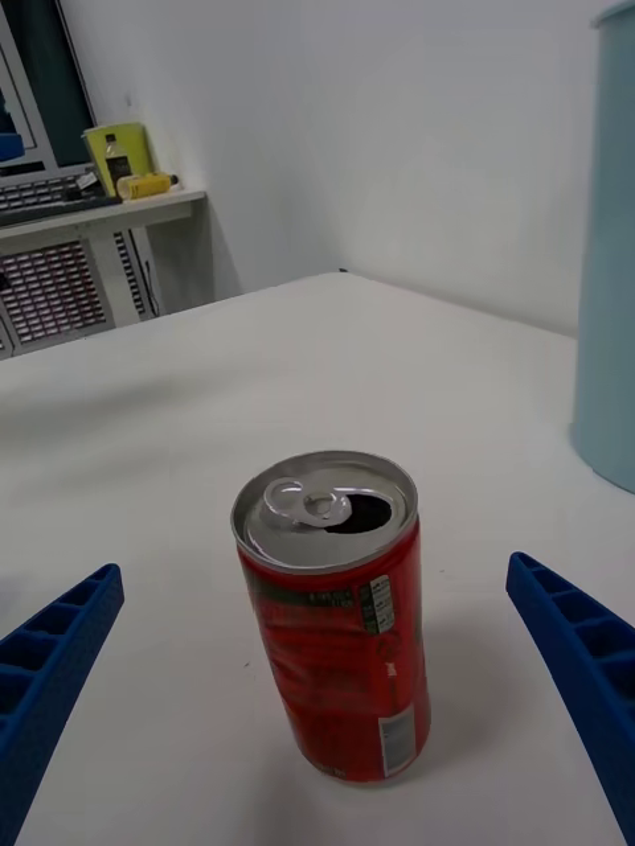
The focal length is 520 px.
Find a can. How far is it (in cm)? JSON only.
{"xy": [336, 621], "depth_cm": 13.4}
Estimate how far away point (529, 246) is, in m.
0.506
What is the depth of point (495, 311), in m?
0.575
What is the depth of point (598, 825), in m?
0.156
